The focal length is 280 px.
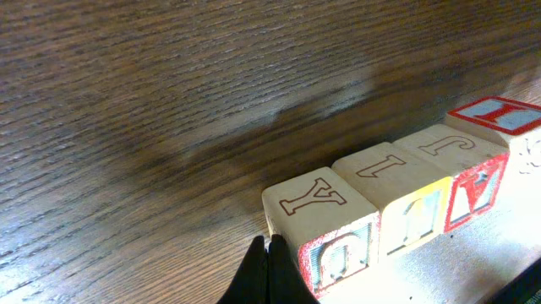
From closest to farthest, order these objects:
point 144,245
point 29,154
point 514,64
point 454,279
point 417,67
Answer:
point 29,154, point 144,245, point 417,67, point 514,64, point 454,279

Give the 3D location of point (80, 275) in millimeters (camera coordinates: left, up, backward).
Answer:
(59, -38, -85)

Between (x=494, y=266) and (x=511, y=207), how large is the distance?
0.090m

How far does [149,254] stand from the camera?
0.303ft

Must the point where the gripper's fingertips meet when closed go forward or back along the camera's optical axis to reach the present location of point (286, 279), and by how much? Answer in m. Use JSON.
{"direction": "back", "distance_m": 0.030}

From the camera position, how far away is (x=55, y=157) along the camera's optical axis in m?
0.069

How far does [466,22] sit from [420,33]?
0.093ft

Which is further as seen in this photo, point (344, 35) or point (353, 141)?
point (353, 141)

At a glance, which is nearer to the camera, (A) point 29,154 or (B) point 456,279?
(A) point 29,154

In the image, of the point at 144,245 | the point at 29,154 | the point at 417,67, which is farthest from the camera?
the point at 417,67

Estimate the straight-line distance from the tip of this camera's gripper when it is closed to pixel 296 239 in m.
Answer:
0.018

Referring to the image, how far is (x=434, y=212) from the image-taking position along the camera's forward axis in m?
0.099

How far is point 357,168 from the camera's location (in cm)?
10.4

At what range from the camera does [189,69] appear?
0.247 feet

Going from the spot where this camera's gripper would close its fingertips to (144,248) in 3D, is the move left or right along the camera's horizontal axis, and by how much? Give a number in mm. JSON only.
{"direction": "left", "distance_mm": 41}

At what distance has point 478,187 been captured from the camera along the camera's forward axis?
104 millimetres

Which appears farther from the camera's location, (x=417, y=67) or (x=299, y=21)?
(x=417, y=67)

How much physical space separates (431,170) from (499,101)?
0.061 meters

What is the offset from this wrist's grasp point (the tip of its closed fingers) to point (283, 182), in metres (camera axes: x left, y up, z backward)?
(-0.006, 0.022, -0.009)

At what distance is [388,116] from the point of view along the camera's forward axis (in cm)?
11.8

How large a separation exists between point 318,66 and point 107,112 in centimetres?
6.5

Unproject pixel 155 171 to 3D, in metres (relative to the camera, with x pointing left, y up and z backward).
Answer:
(0.035, -0.005, -0.082)

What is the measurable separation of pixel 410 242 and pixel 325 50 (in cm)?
7.6

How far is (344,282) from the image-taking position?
0.304ft

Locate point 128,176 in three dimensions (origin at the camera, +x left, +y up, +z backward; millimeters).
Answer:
(42, -7, -79)

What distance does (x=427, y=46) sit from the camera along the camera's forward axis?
112mm
